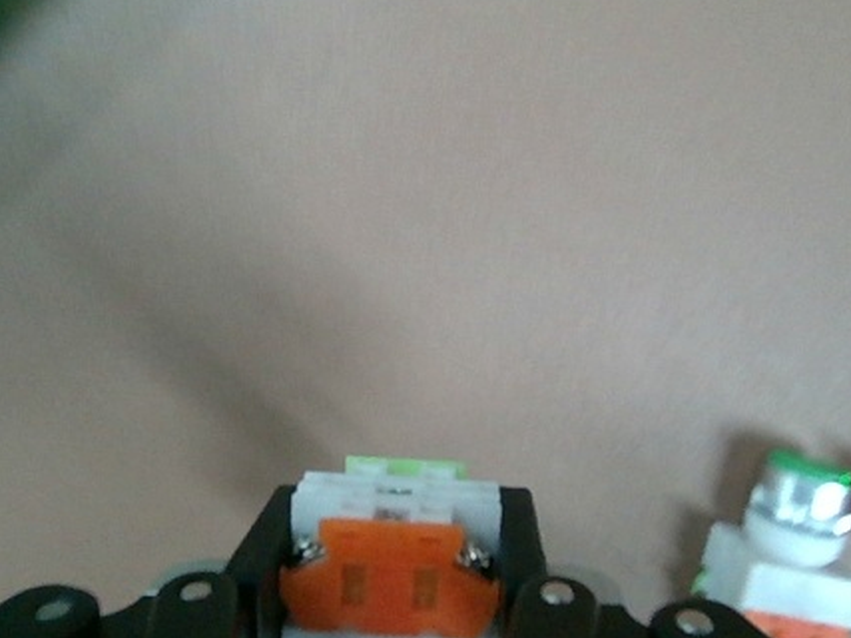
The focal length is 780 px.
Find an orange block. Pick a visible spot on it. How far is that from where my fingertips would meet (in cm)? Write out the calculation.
Where the fingertips would meet: pixel (400, 561), depth: about 16.4 cm
Orange block: pixel (387, 579), depth: about 12.6 cm
Forward = object depth - fingertip depth = 12.6 - 16.4 = -3.8 cm
Right of the fingertips: about 0.0 cm
Down from the fingertips: about -1.2 cm
Distance = sqrt(forward^2 + right^2 + down^2) = sqrt((-3.8)^2 + 0.0^2 + (-1.2)^2) = 4.0 cm
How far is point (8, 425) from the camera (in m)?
0.230
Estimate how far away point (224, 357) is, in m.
0.232
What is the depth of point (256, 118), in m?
0.227
